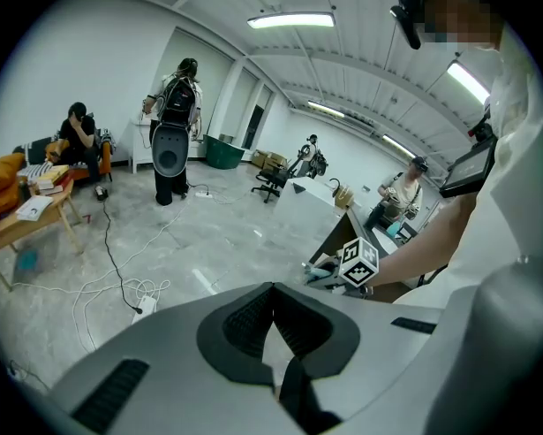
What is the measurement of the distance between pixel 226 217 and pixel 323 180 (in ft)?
13.85

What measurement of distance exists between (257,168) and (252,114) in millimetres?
1654

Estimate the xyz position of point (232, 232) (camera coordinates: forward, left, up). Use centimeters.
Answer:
(135.9, 40.6, -16.2)

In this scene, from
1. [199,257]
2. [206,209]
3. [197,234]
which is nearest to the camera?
[199,257]

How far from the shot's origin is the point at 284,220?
1.98 metres

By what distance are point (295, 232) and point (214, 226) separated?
1074 mm

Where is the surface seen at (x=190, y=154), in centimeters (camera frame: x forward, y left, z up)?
(251.2, 178.4, 139.8)

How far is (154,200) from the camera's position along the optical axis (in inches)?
47.99

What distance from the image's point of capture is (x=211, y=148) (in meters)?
2.52

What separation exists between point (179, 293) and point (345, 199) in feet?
15.11

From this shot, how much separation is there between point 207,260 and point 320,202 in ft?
4.76

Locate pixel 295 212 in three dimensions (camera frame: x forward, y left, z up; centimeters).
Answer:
(187.5, -33.8, 6.9)

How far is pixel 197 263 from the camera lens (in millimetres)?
922

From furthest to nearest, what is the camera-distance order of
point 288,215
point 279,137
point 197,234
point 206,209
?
point 279,137 → point 288,215 → point 206,209 → point 197,234

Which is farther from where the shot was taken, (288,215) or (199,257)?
(288,215)

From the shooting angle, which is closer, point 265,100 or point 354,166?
point 265,100

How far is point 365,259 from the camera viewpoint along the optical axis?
23.8 centimetres

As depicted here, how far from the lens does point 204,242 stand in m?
1.10

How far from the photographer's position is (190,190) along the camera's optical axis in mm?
1668

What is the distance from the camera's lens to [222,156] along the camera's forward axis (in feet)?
8.90

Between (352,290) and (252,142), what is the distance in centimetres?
492.3

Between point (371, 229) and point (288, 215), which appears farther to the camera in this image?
point (288, 215)

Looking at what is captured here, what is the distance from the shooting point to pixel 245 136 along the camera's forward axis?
3886mm
